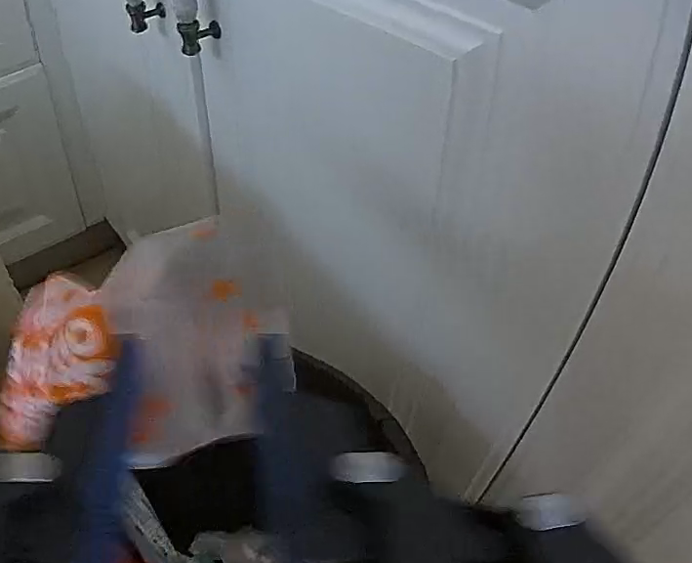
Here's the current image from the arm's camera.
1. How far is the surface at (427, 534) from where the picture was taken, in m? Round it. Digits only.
0.07
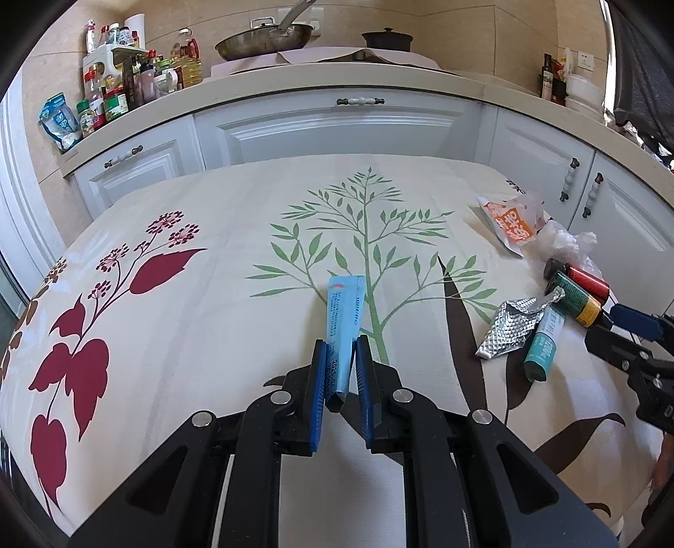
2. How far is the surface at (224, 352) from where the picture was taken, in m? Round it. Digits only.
0.14
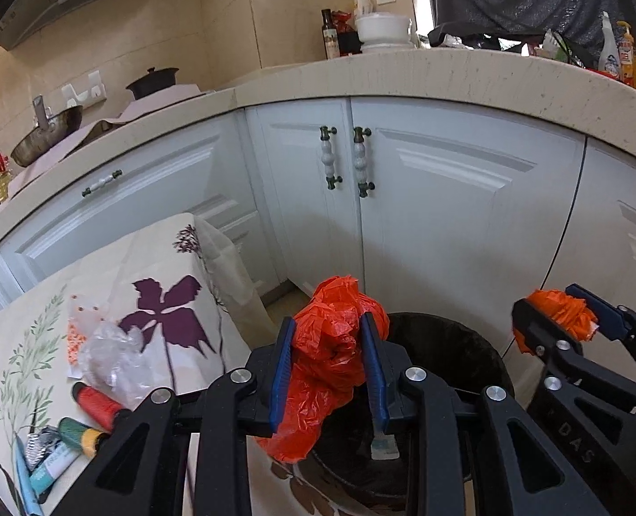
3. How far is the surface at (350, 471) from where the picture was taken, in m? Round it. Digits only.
0.27
